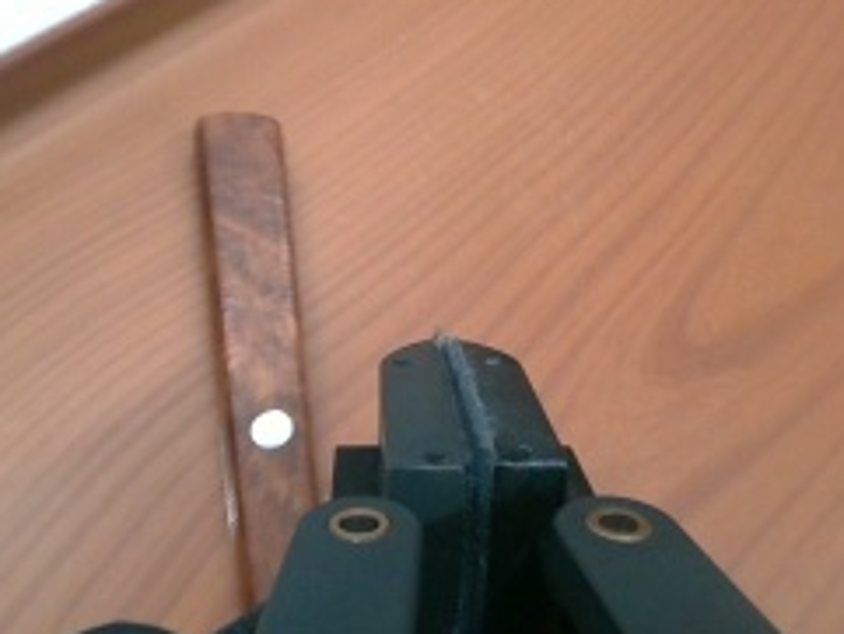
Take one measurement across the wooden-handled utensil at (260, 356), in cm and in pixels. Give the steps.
Real span ≈ 1.5 cm
Edge pixels: (218, 360), (302, 353)
Apparent span = √((302 − 218)² + (360 − 353)²) = 84 px
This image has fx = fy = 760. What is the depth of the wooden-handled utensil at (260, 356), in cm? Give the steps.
Distance = focal length × real span ÷ apparent span = 760 × 1.5 ÷ 84 = 13.6 cm
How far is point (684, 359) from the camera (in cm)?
15.5
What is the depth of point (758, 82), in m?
0.185
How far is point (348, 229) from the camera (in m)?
0.148
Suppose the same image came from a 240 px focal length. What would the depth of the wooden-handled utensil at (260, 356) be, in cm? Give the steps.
Distance = focal length × real span ÷ apparent span = 240 × 1.5 ÷ 84 = 4.3 cm
